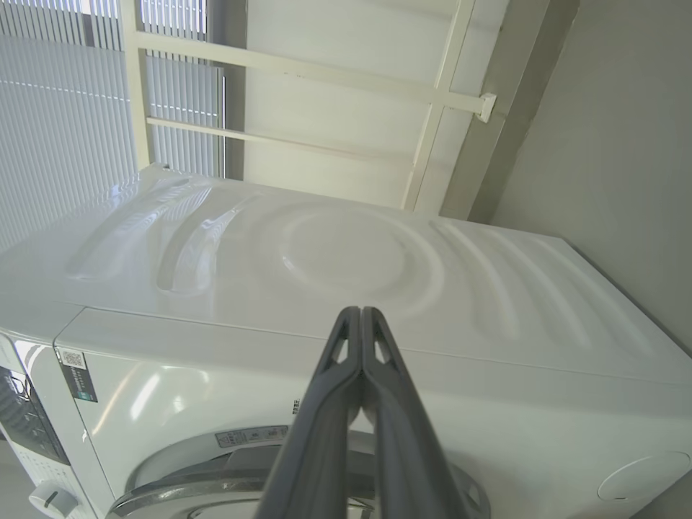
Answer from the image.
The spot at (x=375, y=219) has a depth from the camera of 53 cm.
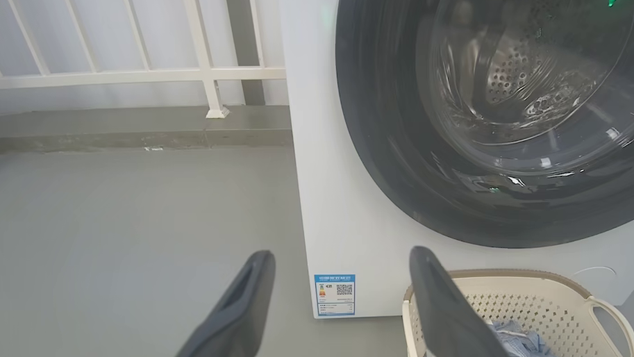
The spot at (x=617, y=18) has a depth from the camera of 36 cm.
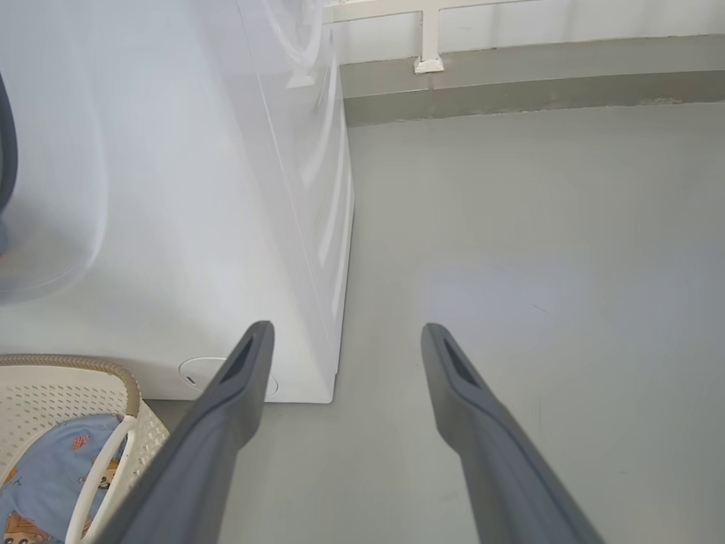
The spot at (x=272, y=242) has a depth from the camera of 24 cm.
